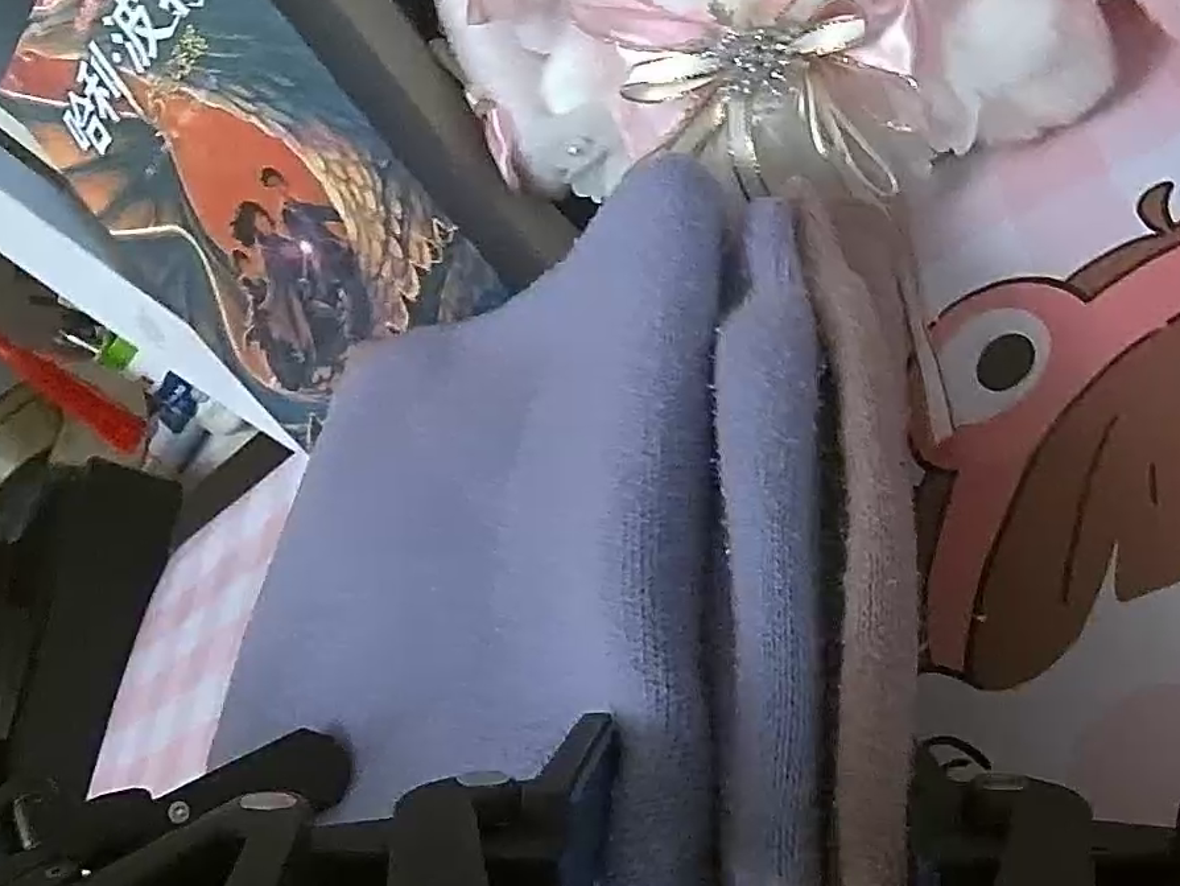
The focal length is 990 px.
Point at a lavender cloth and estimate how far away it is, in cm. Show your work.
Location: (766, 384)
Endpoints: (714, 609), (821, 605)
Size in the image = √((821 - 714)² + (609 - 605)²) = 107 px
Physical size ≈ 1.5 cm
Distance from the camera = focal length × physical size / size in the image = 990 × 1.5 / 107 = 13.9 cm
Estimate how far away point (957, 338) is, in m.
0.211
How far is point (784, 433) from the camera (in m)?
0.148
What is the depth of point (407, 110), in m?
0.276
